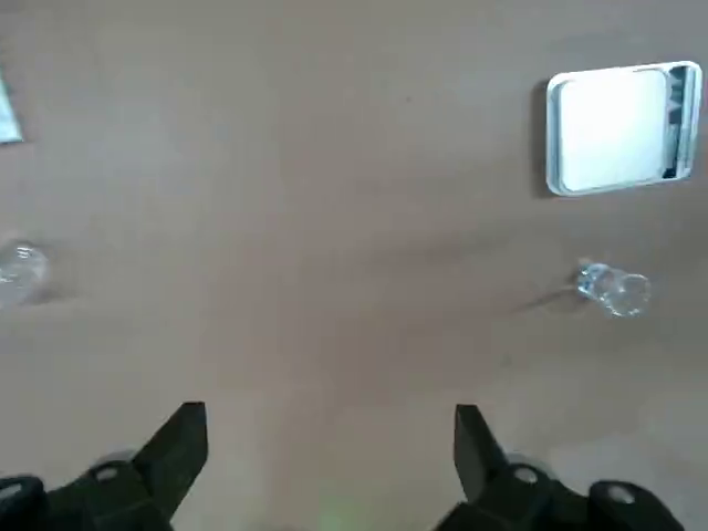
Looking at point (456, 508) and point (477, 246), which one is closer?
point (456, 508)

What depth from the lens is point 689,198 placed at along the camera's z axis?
0.602 metres

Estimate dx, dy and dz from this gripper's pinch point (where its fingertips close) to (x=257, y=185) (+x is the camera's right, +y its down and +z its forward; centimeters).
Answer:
(-11.4, -15.8, 37.6)

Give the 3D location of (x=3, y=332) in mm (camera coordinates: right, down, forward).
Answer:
(-451, 78, 545)

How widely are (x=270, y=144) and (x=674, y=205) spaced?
0.563 meters

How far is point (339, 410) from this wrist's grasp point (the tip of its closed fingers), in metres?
0.496

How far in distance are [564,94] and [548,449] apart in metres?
0.536

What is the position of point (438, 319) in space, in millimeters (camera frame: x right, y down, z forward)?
(117, 67, 607)

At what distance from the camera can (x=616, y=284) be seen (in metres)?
0.596

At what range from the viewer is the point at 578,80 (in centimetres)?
51.1

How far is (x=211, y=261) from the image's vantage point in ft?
1.807

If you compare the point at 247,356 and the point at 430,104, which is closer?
the point at 430,104

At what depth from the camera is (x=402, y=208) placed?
0.560m

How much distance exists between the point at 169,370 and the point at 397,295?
0.327 meters

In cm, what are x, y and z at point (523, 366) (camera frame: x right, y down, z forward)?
(25.3, 14.3, 64.3)

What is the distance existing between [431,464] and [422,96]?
1.769 ft

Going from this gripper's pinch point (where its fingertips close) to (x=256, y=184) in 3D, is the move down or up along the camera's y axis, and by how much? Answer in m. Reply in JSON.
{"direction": "up", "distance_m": 0.159}

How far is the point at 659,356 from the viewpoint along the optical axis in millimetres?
667

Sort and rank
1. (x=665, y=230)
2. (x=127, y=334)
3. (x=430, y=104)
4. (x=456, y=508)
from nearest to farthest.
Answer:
(x=456, y=508) < (x=430, y=104) < (x=127, y=334) < (x=665, y=230)

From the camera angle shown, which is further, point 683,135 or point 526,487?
point 683,135

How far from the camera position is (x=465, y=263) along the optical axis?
0.590m

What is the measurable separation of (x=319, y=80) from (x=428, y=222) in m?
0.223

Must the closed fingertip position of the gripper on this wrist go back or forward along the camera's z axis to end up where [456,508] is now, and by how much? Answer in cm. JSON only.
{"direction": "back", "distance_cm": 7.8}

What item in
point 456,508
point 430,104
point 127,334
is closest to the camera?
point 456,508

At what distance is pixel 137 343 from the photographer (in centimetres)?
56.8

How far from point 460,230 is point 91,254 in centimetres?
47.4

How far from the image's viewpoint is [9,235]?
20.29 inches
